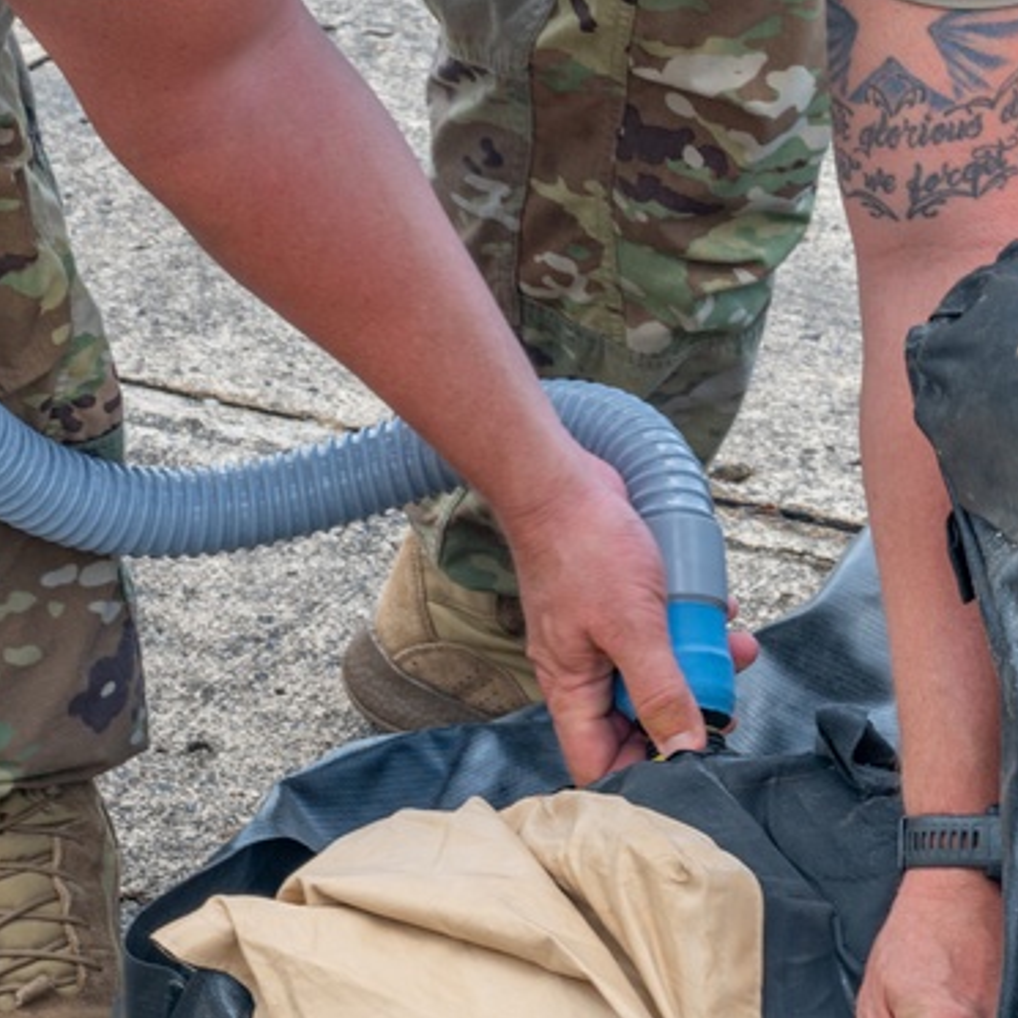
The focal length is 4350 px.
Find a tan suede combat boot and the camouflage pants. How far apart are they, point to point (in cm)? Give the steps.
Tan suede combat boot: at (439, 652), depth ≈ 212.3 cm
Camouflage pants: at (628, 173), depth ≈ 203.4 cm
Gap in the image plane ≈ 25.2 cm
Depth gap = 212.3 − 203.4 = 8.9 cm
Distance = √(gap in the image plane² + depth gap²) = √(25.2² + 8.9²) = 26.7 cm
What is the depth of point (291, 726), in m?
2.155
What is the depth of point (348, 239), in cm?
178.6
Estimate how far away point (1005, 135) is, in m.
1.758
